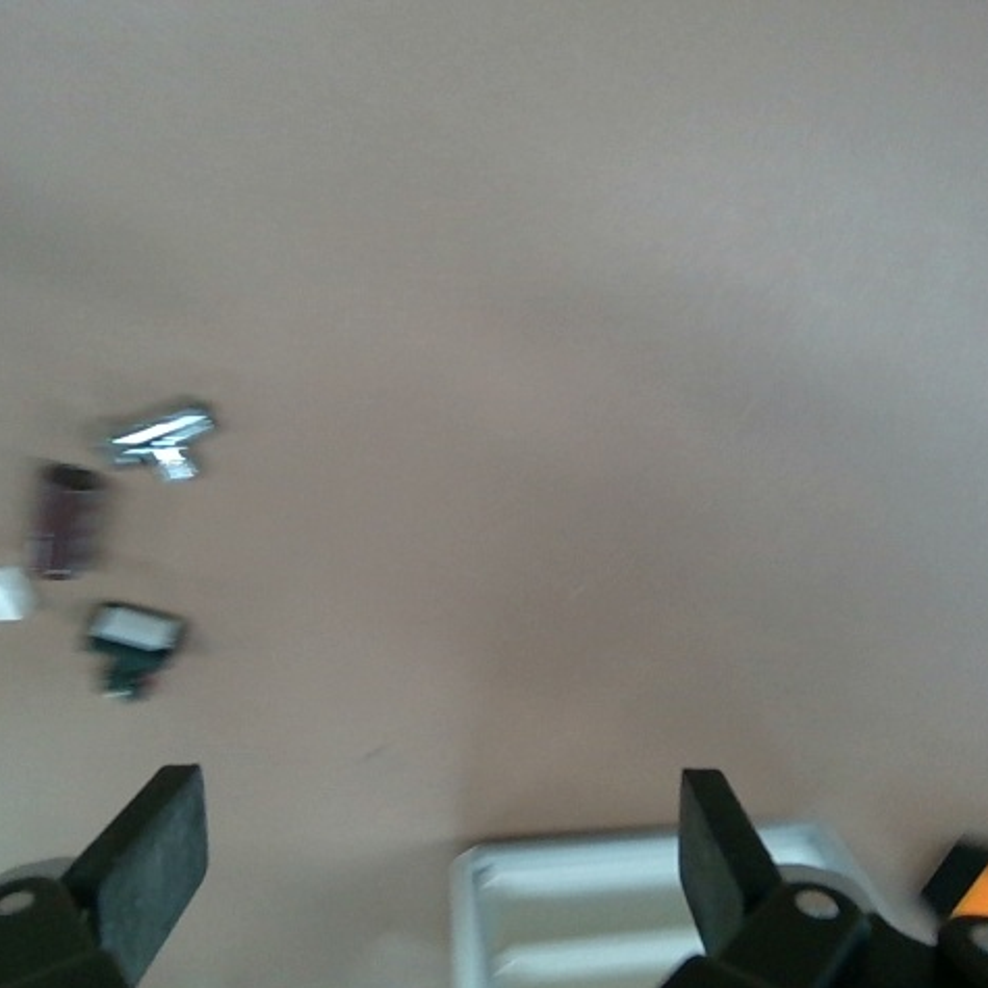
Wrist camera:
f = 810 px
Input: Determine whether the white curved strip at [3, 593] is within 40 inches of the end-effector fingertips. Yes or no?
Output: yes
